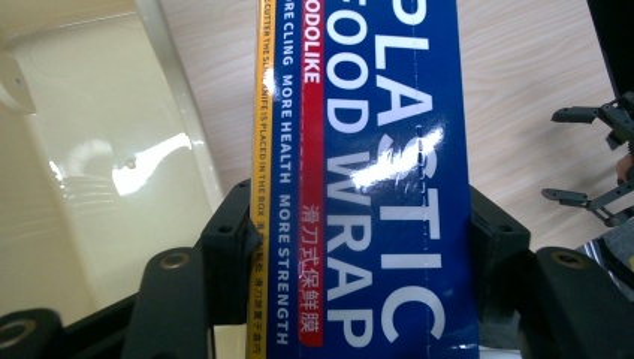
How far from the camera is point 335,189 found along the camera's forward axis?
0.265 feet

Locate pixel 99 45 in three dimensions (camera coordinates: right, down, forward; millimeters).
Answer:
(-210, -129, 310)

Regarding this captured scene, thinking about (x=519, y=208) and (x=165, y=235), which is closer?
(x=165, y=235)

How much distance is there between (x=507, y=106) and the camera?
41.8 cm

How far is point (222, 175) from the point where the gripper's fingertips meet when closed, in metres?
0.25

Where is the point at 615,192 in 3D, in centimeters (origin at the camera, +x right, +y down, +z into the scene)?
(30.8, 1.3, 33.3)

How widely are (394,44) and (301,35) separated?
2.5 centimetres

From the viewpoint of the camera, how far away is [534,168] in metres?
0.43

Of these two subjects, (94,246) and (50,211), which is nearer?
(50,211)

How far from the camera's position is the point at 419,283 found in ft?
0.26

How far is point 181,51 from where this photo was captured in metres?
0.33

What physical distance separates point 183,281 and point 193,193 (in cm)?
28.7

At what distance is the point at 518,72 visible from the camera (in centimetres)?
42.2

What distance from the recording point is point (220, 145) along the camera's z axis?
0.34m

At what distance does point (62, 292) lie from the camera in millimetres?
264

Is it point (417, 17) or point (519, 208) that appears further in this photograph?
point (519, 208)

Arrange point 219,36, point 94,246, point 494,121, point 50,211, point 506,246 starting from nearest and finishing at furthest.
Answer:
point 506,246 < point 50,211 < point 94,246 < point 219,36 < point 494,121

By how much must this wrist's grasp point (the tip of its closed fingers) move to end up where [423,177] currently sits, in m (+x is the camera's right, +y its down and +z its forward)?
(0.018, -0.008, -0.031)

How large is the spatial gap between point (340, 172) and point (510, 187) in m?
0.42

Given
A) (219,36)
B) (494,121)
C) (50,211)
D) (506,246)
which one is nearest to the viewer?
(506,246)

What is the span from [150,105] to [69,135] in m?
0.08

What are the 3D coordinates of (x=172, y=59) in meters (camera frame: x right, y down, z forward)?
(-0.076, -0.064, 0.170)

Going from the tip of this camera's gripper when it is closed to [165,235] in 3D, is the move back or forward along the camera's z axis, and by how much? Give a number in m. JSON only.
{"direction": "forward", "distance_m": 0.209}

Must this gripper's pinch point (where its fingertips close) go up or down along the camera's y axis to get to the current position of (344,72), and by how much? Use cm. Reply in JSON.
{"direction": "up", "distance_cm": 3.6}

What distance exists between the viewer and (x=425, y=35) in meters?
0.09

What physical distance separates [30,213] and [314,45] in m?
0.30

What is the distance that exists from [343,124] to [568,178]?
491mm
